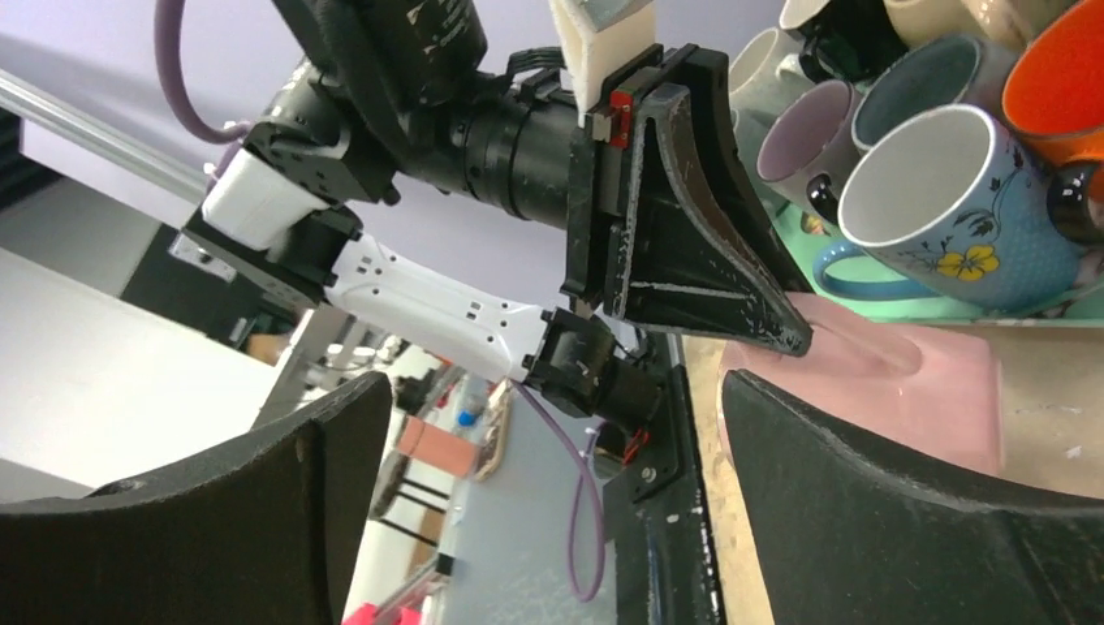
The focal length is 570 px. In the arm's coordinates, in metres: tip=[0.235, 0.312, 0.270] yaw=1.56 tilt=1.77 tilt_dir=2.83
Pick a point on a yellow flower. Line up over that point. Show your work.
Yellow flower: pixel (967, 266)
Where the gripper would land: below the image
Gap right in the image ≈ 0.089 m
Gap up in the image ≈ 0.126 m
Image right, in the arm's axes = (cos(yaw), sin(yaw)) = (cos(1.56), sin(1.56)) = (0.011, 1.000)
Image up, in the arm's axes = (-sin(yaw), cos(yaw)) = (-1.000, 0.011)
Move = gap right × image right + gap up × image up = 0.089 × (0.011, 1.000) + 0.126 × (-1.000, 0.011) = (-0.125, 0.090) m
Goal = tip + move = (0.235, 0.312) + (-0.125, 0.090) = (0.110, 0.402) m
Length of the move = √((-0.125)² + 0.090²) = 0.154 m
Lined up before moving (within 0.02 m)? 0.154 ≥ 0.02, so no
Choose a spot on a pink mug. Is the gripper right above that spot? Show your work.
Pink mug: pixel (902, 378)
Where the gripper would land: below the image
Gap right in the image ≈ 0.039 m
Gap up in the image ≈ 0.059 m
Image right, in the arm's axes = (cos(yaw), sin(yaw)) = (cos(1.56), sin(1.56)) = (0.011, 1.000)
Image up, in the arm's axes = (-sin(yaw), cos(yaw)) = (-1.000, 0.011)
Move = gap right × image right + gap up × image up = 0.039 × (0.011, 1.000) + 0.059 × (-1.000, 0.011) = (-0.059, 0.040) m
Goal = tip + move = (0.235, 0.312) + (-0.059, 0.040) = (0.176, 0.352) m
Length of the move = √((-0.059)² + 0.040²) = 0.071 m
Lined up (within 0.02 m)? 0.071 ≥ 0.02, so no
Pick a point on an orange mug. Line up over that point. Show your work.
Orange mug: pixel (1052, 98)
Where the gripper would land: below the image
Gap right in the image ≈ 0.171 m
Gap up in the image ≈ 0.172 m
Image right, in the arm's axes = (cos(yaw), sin(yaw)) = (cos(1.56), sin(1.56)) = (0.011, 1.000)
Image up, in the arm's axes = (-sin(yaw), cos(yaw)) = (-1.000, 0.011)
Move = gap right × image right + gap up × image up = 0.171 × (0.011, 1.000) + 0.172 × (-1.000, 0.011) = (-0.170, 0.173) m
Goal = tip + move = (0.235, 0.312) + (-0.170, 0.173) = (0.065, 0.485) m
Length of the move = √((-0.170)² + 0.173²) = 0.243 m
Lined up before moving (within 0.02 m)? 0.243 ≥ 0.02, so no
